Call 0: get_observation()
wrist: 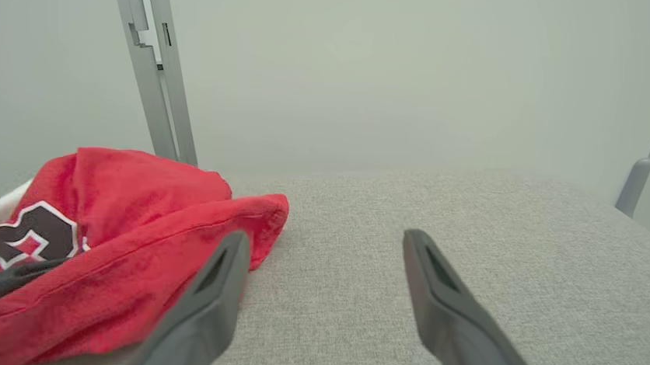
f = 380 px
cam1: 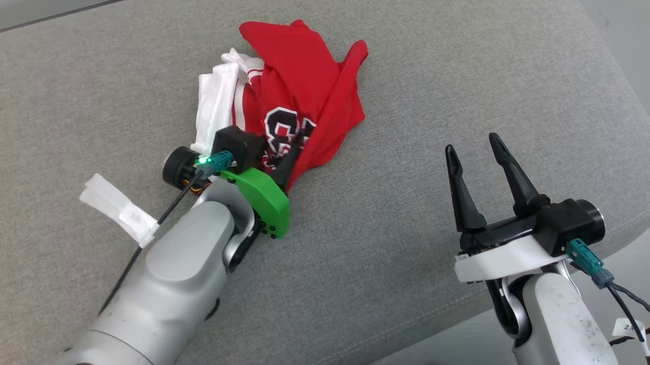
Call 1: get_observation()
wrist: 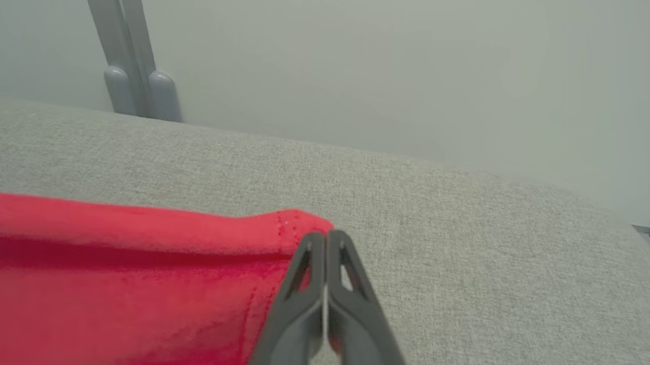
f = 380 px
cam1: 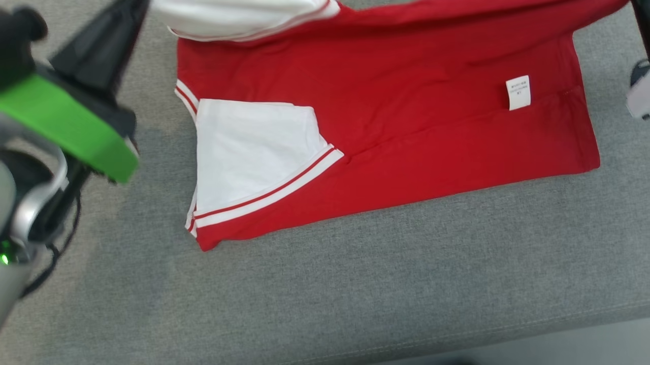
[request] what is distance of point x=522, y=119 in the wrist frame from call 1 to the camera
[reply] 23.2 inches.
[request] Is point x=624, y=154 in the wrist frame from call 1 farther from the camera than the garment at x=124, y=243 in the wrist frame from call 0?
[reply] Yes.
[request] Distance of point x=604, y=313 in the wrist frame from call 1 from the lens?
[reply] 9.4 inches.
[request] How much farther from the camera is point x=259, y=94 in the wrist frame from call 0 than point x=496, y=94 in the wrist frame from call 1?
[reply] 5.5 inches.
